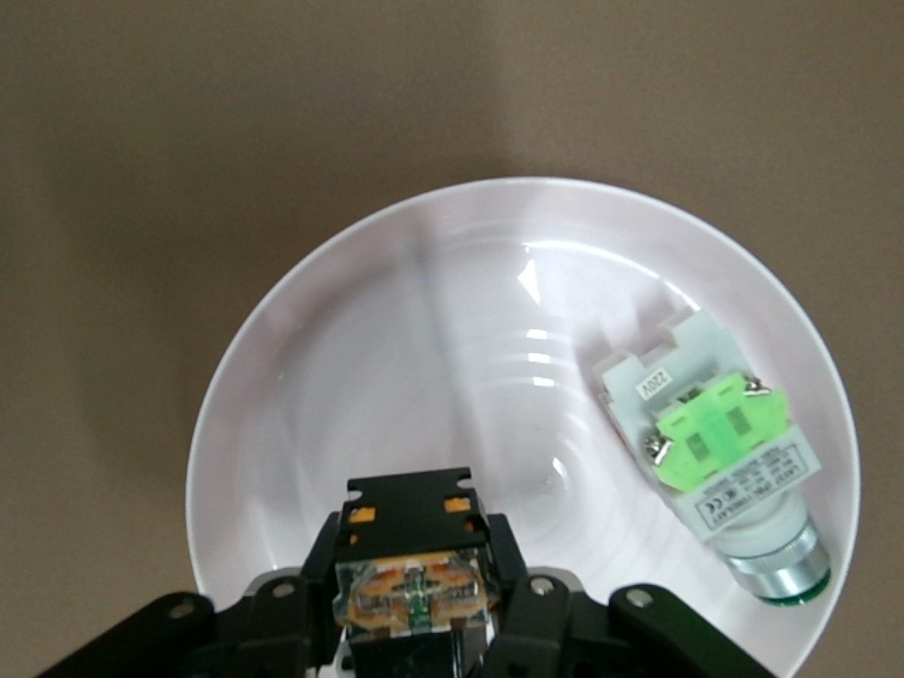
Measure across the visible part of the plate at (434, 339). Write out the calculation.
Physical size: about 17.1 cm
Edges: (216, 371), (857, 449)
Size in pixels = sqrt((857 - 216)^2 + (449 - 371)^2) = 646 px
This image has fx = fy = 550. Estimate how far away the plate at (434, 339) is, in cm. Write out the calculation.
Distance = focal length * physical size / size in pixels = 550 * 17.1 / 646 = 14.6 cm
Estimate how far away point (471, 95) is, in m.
0.15
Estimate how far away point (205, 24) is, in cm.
14.3
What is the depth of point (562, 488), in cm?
16.4
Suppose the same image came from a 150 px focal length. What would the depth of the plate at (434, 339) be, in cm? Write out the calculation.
Distance = focal length * physical size / size in pixels = 150 * 17.1 / 646 = 4.0 cm
